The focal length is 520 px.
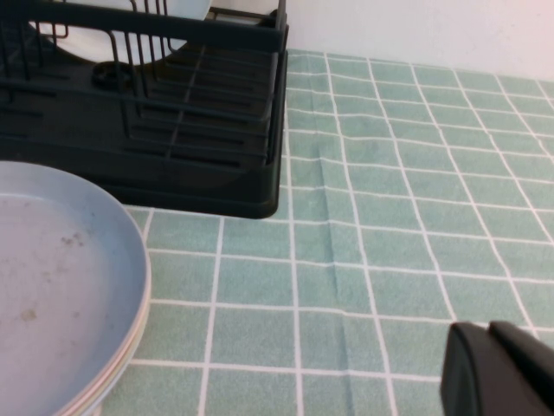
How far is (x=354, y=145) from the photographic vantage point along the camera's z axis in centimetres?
46.8

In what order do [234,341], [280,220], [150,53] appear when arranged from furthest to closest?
[150,53]
[280,220]
[234,341]

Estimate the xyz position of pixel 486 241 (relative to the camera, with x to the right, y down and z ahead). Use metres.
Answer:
(0.159, 0.020, 0.385)

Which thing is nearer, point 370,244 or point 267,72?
point 370,244

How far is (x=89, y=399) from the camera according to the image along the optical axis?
8.92 inches

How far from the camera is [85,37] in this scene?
0.494m

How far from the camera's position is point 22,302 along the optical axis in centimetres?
27.7

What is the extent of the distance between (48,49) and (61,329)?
0.327m

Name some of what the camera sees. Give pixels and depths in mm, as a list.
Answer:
- rack (198, 113): 441 mm

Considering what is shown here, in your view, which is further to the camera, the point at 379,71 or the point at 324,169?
the point at 379,71

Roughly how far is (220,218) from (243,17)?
30.1 centimetres

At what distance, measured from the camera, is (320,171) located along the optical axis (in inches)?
16.86

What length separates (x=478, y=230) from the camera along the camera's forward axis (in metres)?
0.394

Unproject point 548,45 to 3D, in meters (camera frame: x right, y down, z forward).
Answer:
(0.314, -0.190, 0.594)

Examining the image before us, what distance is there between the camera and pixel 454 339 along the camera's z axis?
0.356 feet

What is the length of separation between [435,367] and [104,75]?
0.363 meters

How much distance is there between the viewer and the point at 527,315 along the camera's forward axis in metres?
0.334

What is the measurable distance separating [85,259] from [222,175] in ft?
0.342
